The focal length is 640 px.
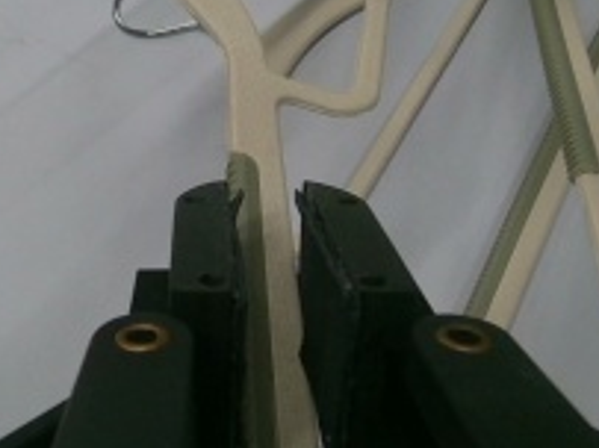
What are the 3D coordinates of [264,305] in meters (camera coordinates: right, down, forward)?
(-0.006, 0.012, 0.098)

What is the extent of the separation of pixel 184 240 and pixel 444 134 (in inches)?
6.35

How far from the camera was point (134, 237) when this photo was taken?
0.723ft

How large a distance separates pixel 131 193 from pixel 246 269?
14.2 cm

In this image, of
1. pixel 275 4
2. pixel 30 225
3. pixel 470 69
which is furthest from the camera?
pixel 275 4

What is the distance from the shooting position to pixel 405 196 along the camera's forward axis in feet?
0.726

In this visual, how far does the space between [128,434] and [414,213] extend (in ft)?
0.559

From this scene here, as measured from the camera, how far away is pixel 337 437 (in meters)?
0.085

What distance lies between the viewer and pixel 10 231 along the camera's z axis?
0.226 m

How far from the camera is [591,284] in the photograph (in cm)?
20.1

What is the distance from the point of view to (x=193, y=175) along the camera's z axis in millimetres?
232

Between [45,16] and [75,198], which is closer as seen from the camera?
[75,198]

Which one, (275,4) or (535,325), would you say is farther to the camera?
(275,4)

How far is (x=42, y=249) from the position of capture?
8.68 inches

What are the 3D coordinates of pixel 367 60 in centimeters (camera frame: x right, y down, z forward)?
(2.5, -6.3, 24.9)

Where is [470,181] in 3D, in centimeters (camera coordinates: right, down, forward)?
(5.5, -1.4, 22.2)

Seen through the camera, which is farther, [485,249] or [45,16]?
[45,16]

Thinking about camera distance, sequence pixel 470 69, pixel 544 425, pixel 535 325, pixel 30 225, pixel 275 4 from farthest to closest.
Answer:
1. pixel 275 4
2. pixel 470 69
3. pixel 30 225
4. pixel 535 325
5. pixel 544 425

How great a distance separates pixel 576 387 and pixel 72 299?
0.153m

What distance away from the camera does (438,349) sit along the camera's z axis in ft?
0.238

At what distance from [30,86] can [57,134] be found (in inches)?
1.32

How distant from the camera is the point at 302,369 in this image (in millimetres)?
96

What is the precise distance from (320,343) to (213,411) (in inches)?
0.69
